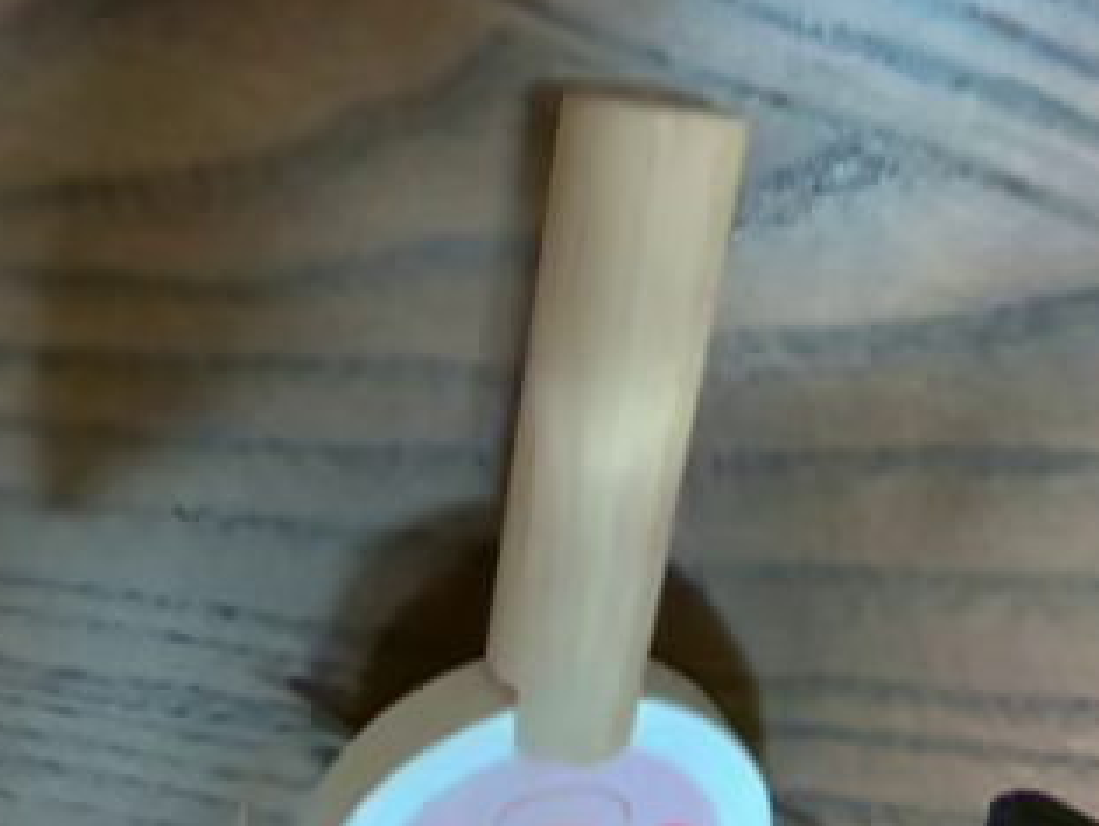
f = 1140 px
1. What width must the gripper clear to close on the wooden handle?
0.015 m
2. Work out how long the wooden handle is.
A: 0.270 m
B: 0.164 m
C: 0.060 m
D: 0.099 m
C
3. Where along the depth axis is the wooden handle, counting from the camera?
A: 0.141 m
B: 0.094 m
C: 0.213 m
B
